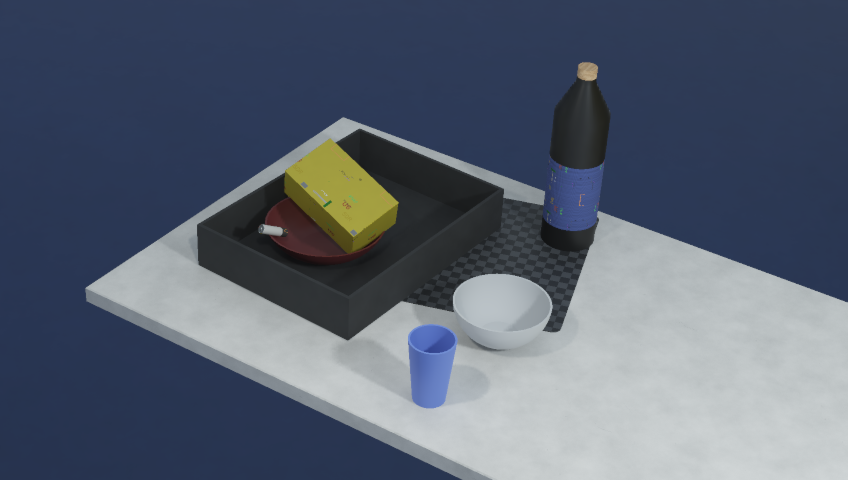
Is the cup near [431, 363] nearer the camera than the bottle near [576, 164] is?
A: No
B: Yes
B: Yes
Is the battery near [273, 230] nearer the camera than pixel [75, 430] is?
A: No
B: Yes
B: Yes
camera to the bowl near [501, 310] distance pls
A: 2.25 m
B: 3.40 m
A: 2.25 m
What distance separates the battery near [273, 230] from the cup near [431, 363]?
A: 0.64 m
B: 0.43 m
B: 0.43 m
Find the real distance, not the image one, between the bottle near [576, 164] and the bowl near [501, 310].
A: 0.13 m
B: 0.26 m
B: 0.26 m
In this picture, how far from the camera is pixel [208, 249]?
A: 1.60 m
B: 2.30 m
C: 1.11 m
B: 2.30 m
